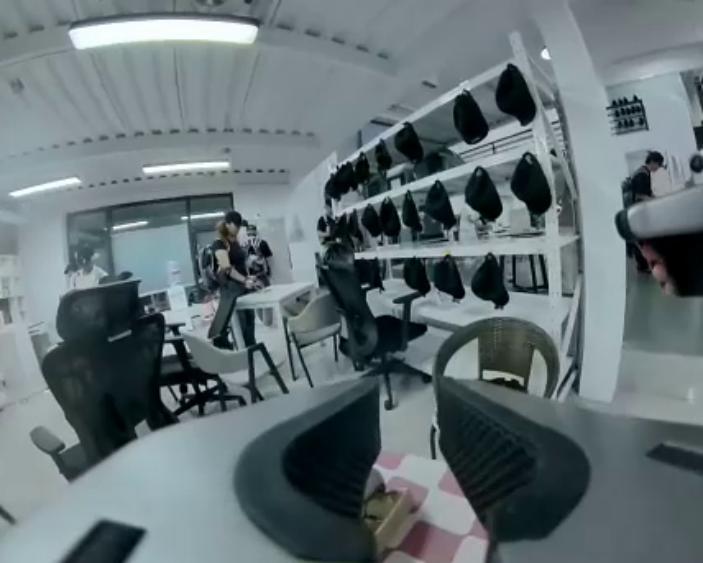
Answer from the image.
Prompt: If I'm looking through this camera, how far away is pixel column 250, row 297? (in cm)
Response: 244

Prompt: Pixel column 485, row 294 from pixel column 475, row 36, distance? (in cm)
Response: 216

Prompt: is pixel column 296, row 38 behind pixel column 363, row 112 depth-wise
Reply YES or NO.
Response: NO.

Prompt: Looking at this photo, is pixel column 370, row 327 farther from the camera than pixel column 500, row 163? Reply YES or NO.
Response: YES.

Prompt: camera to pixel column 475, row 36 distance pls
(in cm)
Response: 132

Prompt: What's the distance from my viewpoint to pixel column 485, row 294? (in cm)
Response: 105

